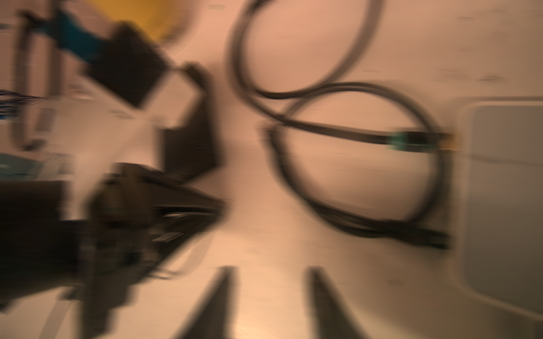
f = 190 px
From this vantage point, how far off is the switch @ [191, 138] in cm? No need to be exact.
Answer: It's 21 centimetres away.
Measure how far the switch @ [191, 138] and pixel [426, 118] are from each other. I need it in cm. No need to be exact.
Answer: 20 centimetres or so.
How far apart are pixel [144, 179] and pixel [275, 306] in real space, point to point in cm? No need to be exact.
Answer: Close to 13 centimetres.
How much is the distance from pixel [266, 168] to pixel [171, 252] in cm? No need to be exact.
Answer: Close to 10 centimetres.
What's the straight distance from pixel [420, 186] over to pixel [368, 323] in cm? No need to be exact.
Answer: Roughly 9 centimetres.
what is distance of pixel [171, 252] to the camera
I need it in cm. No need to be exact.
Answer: Close to 15 centimetres.
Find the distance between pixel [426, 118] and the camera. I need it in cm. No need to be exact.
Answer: Depth: 12 centimetres.
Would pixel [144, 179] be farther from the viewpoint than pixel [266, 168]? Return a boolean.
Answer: false
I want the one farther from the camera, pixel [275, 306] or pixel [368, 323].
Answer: Looks like pixel [275, 306].
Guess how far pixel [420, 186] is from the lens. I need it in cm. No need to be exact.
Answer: The depth is 13 centimetres.
